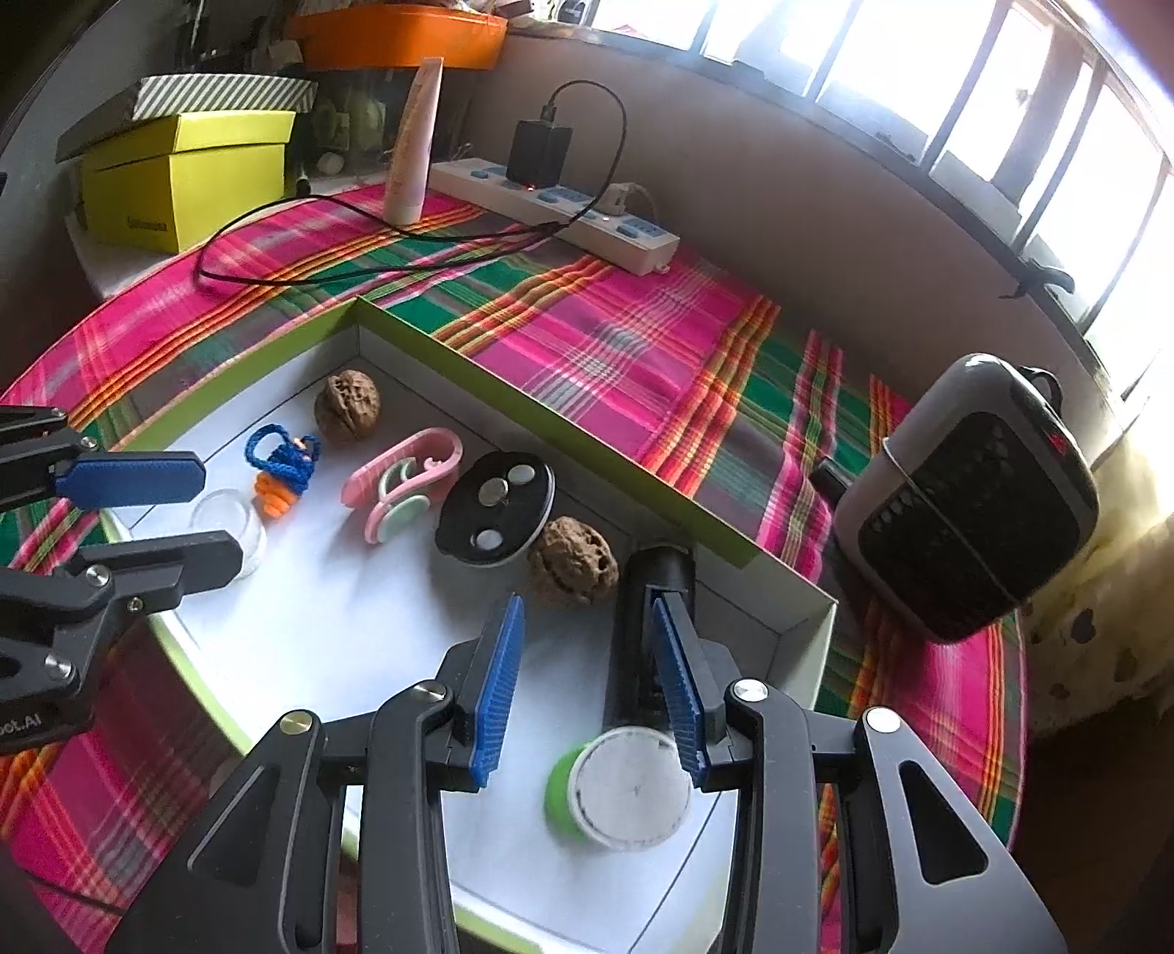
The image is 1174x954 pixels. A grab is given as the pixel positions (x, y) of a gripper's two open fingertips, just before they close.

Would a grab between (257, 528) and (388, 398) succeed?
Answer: Yes

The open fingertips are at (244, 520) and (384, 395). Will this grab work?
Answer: Yes

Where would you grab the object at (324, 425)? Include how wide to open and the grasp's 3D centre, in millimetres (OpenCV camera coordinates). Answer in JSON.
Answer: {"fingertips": [[245, 517], [384, 396]], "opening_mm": 81, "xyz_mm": [-105, -16, 156]}

